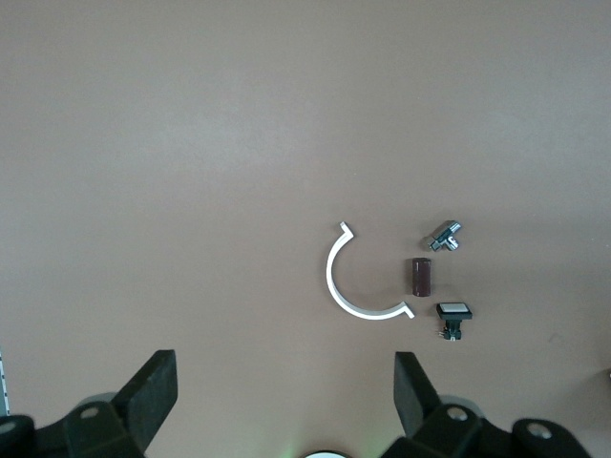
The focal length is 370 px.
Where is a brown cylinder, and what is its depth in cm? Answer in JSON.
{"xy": [421, 264], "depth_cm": 60.7}
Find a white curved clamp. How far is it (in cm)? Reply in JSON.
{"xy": [399, 309], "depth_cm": 62.3}
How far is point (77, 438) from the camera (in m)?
0.094
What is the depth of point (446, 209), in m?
0.612
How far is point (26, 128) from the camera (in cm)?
65.2
